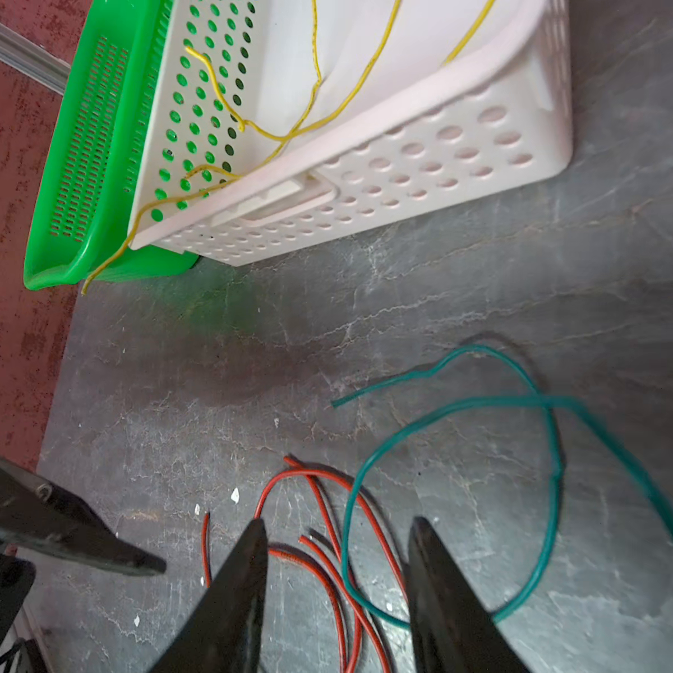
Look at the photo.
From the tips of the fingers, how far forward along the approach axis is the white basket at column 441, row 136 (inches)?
about 3.4 in
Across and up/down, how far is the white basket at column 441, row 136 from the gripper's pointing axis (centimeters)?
3.8 cm to the right, 8.5 cm up
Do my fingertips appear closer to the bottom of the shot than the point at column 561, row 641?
no
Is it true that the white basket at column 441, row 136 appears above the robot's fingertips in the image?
yes
